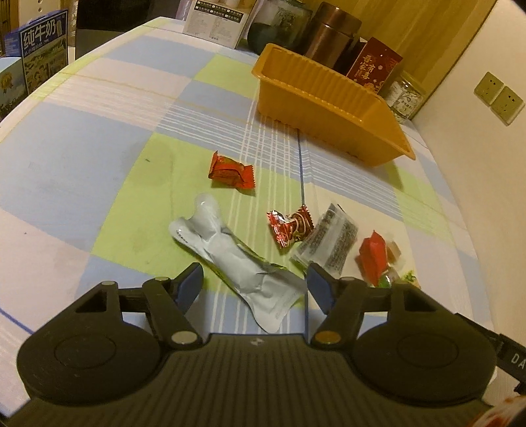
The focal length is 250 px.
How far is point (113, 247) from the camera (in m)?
0.159
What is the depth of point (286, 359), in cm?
5.2
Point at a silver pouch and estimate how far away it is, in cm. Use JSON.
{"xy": [230, 259], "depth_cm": 17.1}
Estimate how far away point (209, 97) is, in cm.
31.6
